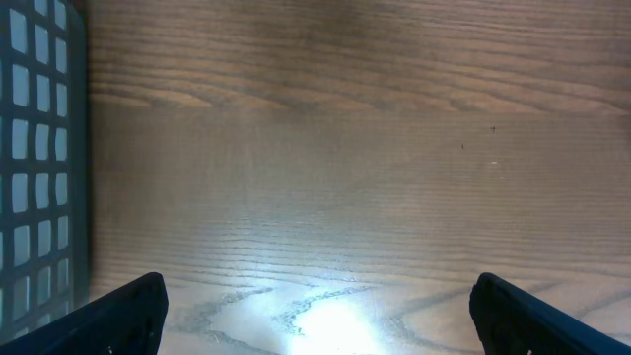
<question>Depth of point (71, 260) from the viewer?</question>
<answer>About 273 mm.</answer>
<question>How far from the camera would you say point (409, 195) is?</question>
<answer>About 329 mm.</answer>
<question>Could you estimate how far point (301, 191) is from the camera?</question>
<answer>About 324 mm.</answer>
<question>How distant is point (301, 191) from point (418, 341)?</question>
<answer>About 200 mm.</answer>
